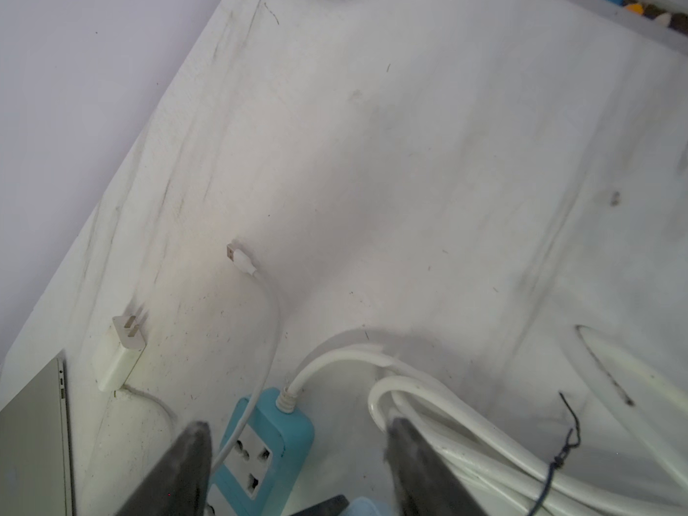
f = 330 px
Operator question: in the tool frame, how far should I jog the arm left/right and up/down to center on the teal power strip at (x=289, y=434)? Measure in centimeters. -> 0.5 cm left and 10.7 cm down
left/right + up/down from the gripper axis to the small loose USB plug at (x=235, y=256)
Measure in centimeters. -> 5.5 cm left and 4.6 cm down
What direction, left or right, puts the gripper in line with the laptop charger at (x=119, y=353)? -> left
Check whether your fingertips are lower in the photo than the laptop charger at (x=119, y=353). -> yes
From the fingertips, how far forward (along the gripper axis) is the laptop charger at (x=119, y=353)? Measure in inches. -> 7.6 in
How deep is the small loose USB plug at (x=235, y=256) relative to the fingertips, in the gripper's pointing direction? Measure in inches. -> 7.7 in
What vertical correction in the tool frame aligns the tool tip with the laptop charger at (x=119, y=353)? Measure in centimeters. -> 15.0 cm down
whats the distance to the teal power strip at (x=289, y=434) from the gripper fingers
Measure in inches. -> 5.2 in
